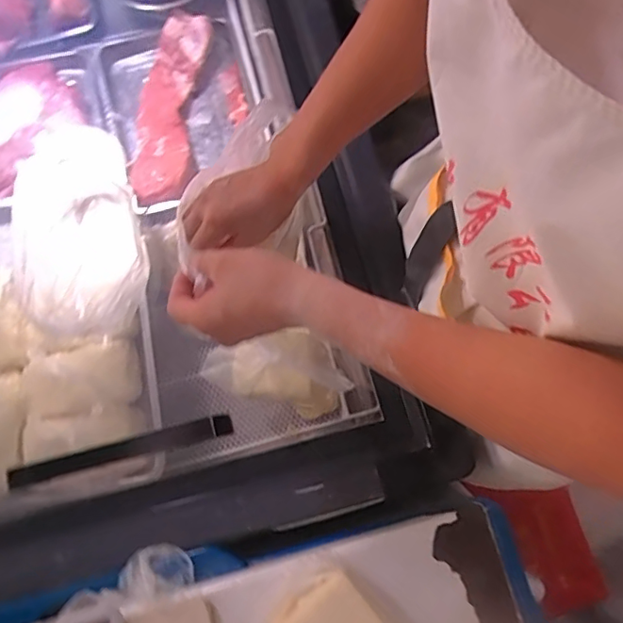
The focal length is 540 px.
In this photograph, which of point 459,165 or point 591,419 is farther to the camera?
point 459,165

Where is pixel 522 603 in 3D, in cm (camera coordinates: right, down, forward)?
(21.8, 30.1, 55.6)

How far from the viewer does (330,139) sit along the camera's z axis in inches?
22.09

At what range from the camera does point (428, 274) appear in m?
0.556

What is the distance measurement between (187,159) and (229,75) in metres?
0.222

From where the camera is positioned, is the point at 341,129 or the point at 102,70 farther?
the point at 102,70

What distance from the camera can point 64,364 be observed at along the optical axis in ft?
2.503

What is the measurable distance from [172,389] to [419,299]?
53.7 centimetres

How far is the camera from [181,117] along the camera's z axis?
1145mm

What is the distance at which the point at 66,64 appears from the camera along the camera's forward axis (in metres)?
1.170

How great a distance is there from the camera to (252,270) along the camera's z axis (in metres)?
0.424

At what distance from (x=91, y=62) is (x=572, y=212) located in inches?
48.00

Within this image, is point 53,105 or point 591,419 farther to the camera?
point 53,105

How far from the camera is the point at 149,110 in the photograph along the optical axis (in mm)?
1143

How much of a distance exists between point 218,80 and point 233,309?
89.4 centimetres

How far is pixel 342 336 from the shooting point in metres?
0.389

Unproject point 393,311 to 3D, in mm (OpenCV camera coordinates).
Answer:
(58, 0, 385)

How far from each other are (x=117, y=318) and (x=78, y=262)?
0.128 meters

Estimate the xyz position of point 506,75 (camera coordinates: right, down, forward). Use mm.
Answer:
(84, -101, 234)

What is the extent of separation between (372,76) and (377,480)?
43.9 cm

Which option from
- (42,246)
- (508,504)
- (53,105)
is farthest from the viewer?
(508,504)

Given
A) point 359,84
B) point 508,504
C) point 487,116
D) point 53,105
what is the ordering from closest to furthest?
point 487,116 < point 359,84 < point 53,105 < point 508,504

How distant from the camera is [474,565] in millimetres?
574
